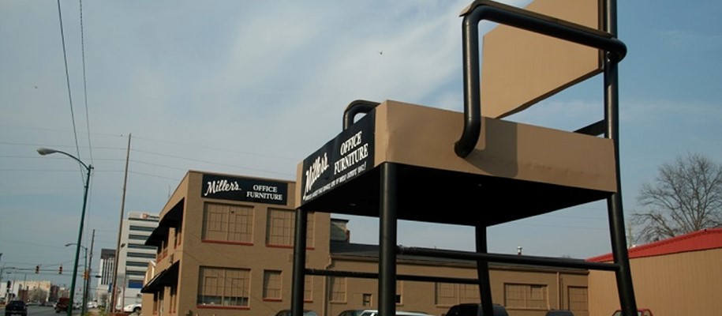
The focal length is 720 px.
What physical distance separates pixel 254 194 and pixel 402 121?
3308 cm

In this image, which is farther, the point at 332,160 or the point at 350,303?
the point at 350,303

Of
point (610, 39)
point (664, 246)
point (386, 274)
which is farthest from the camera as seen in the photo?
point (664, 246)

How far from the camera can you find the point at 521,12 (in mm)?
6652

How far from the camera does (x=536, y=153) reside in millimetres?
6891

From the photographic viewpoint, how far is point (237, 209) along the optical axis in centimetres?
3859

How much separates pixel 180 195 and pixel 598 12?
35.1 metres

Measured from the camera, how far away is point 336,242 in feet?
140

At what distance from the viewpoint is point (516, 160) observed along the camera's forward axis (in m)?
6.77

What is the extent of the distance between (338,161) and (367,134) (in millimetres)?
955

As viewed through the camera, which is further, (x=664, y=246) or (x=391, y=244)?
(x=664, y=246)

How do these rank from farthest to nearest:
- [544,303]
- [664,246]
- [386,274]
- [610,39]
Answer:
[544,303]
[664,246]
[610,39]
[386,274]

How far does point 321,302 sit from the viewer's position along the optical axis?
127 feet

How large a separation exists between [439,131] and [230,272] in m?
33.4

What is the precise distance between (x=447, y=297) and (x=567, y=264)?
3492cm

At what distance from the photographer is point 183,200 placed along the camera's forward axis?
127ft

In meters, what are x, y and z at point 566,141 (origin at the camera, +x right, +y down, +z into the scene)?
(2.03, -0.17, 7.10)

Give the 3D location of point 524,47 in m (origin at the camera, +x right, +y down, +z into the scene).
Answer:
(1.94, -1.32, 8.56)

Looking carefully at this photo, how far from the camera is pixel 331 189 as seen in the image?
7559 millimetres

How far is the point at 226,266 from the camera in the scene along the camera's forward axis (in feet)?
125

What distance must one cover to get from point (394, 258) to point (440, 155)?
1049mm

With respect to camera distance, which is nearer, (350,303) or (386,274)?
(386,274)

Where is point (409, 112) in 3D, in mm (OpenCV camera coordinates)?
(423, -399, 6316)
